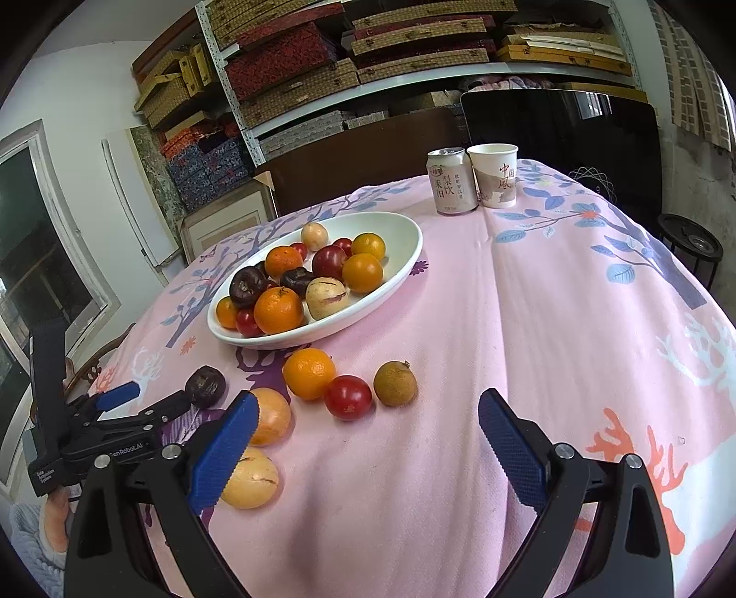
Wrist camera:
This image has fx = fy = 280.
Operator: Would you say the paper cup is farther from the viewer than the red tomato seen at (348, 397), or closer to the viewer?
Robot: farther
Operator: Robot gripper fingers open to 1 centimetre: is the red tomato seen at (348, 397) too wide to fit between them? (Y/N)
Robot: Y
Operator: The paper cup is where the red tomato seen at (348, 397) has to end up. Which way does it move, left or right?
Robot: right
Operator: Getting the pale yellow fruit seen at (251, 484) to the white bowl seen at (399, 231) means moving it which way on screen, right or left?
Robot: right
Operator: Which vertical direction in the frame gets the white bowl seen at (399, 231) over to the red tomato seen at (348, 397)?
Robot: down
